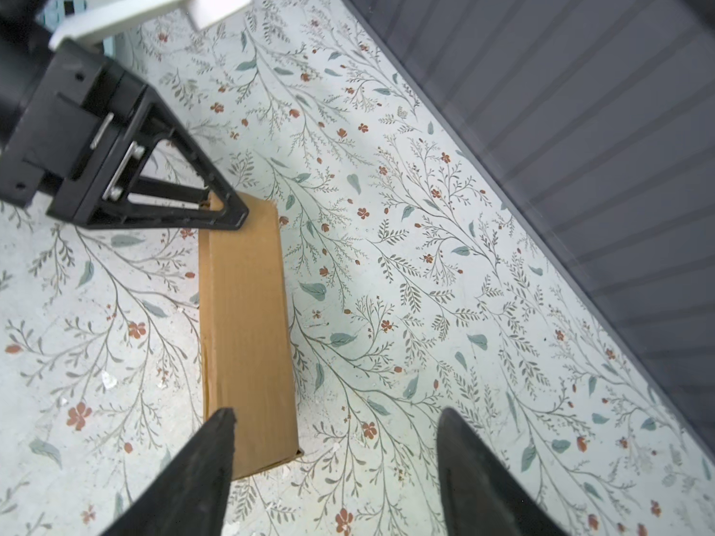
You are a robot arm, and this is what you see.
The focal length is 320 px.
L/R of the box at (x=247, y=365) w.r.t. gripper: left
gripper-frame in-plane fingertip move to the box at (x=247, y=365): left 2.1 inches / down 1.9 inches
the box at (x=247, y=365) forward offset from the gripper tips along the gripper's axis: 2.7 inches
